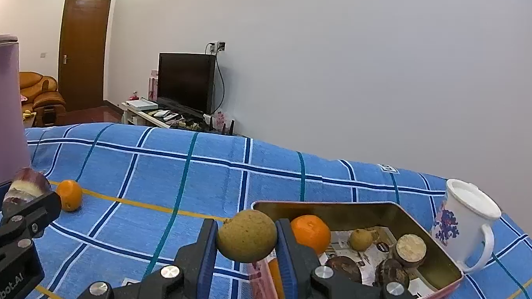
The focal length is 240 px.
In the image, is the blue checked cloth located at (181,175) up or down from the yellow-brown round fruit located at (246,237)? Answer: up
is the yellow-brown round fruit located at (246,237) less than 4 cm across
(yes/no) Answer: yes
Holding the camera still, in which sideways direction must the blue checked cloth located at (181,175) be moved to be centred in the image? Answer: right
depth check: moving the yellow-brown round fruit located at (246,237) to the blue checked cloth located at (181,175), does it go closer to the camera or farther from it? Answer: farther
